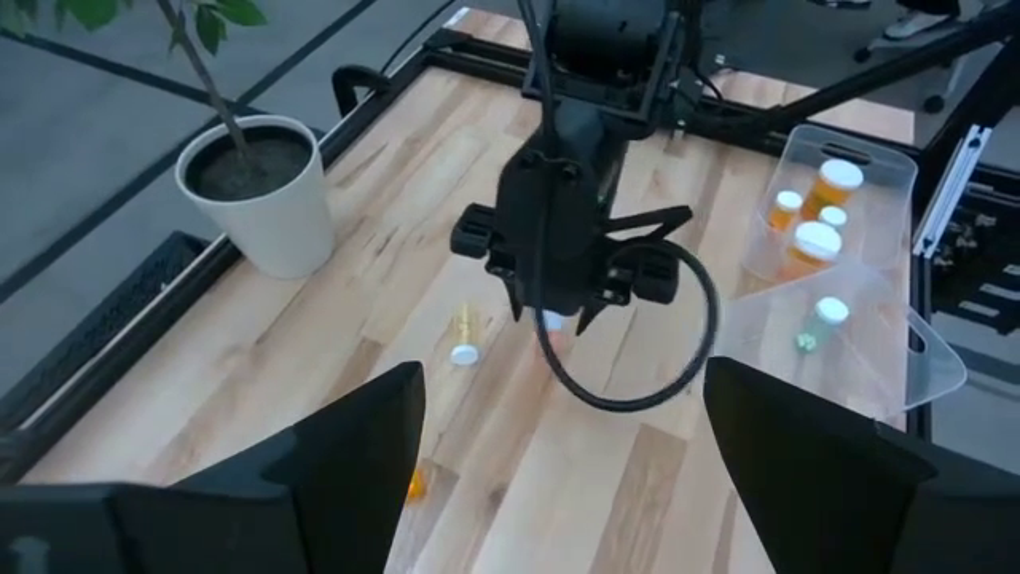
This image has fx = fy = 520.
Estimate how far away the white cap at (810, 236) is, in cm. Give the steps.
Actual size ≈ 4.6 cm
Opposite edges: (795, 229), (838, 250)
Apparent size = √((838 − 795)² + (250 − 229)²) = 48 px
Depth = focal length × actual size ÷ apparent size = 520 × 4.6 ÷ 48 = 49.8 cm
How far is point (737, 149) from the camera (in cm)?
72.2
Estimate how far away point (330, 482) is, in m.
0.066
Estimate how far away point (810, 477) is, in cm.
7.3
